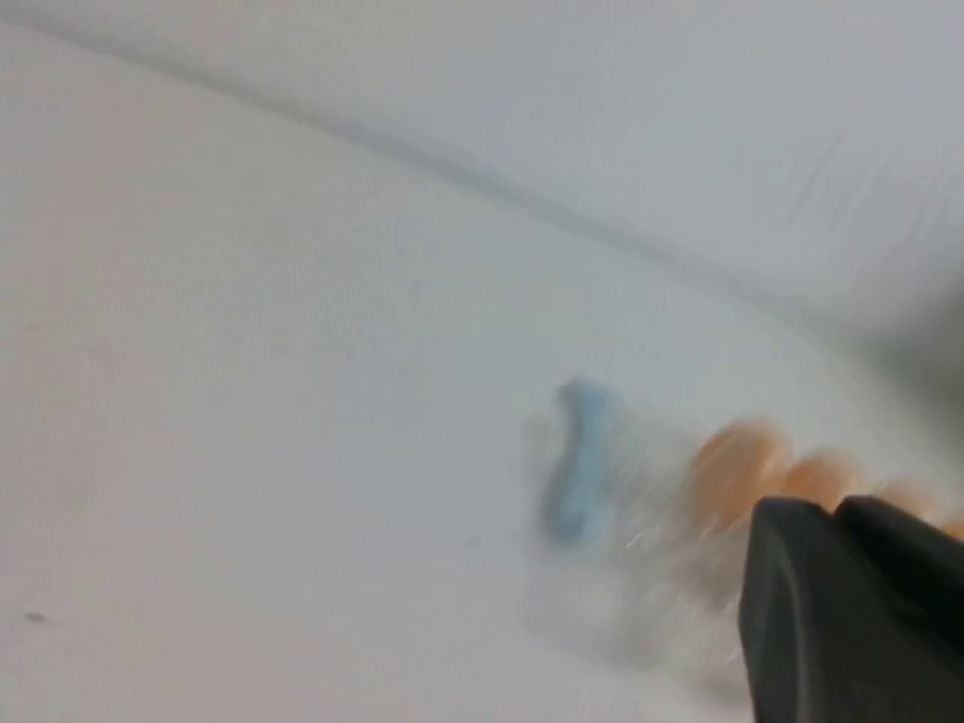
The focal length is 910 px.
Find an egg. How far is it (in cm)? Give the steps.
Position in the image: (738, 467)
Opposite edges: (692, 512), (778, 430)
Size in the image = sqrt((778 - 692)^2 + (512 - 430)^2) = 119 px
True size: about 6.1 cm
Depth = focal length * true size / size in the image = 910 * 6.1 / 119 = 46.6 cm
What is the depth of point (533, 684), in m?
0.33
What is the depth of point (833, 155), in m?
0.80
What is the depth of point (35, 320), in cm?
40.3
